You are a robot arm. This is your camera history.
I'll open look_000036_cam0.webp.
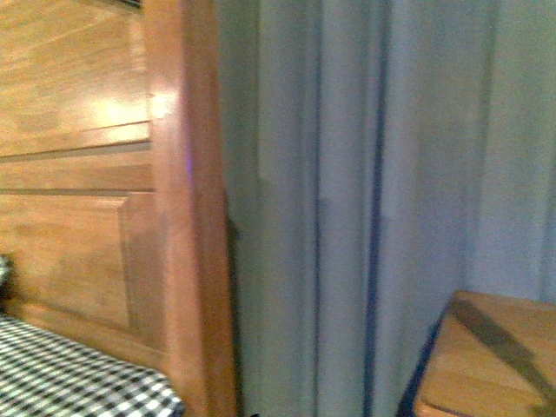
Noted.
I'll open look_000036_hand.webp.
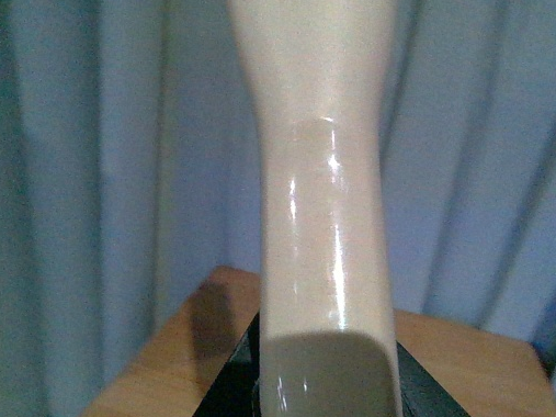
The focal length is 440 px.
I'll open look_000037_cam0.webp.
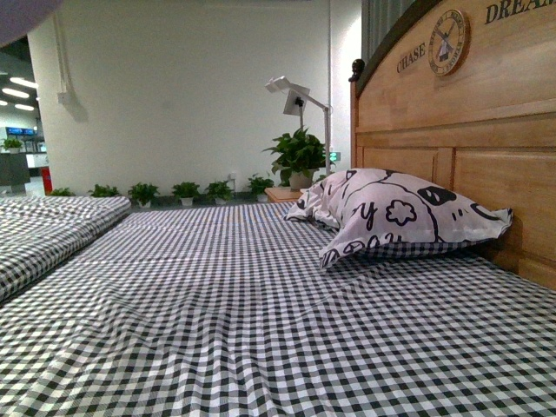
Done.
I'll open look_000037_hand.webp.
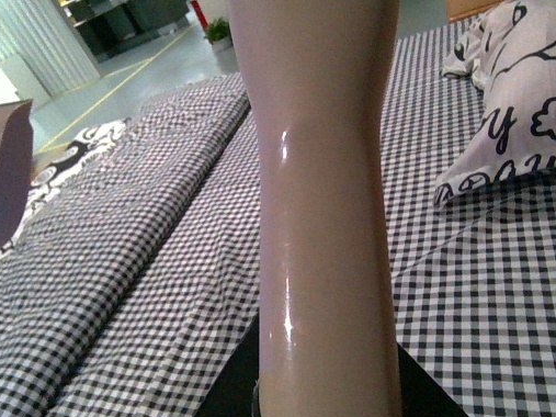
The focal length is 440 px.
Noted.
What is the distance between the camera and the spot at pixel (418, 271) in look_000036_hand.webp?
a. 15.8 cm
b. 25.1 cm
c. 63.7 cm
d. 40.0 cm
c. 63.7 cm
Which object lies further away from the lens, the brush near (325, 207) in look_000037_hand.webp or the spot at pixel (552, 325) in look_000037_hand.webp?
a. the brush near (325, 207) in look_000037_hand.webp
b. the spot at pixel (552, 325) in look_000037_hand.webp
b. the spot at pixel (552, 325) in look_000037_hand.webp
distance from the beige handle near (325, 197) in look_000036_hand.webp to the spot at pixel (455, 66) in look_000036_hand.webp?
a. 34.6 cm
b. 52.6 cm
b. 52.6 cm
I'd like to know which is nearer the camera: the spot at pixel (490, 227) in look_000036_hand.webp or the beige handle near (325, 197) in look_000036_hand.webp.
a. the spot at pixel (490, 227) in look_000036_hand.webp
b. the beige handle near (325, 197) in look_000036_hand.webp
b. the beige handle near (325, 197) in look_000036_hand.webp
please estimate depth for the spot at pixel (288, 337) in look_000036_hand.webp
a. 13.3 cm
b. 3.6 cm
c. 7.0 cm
c. 7.0 cm
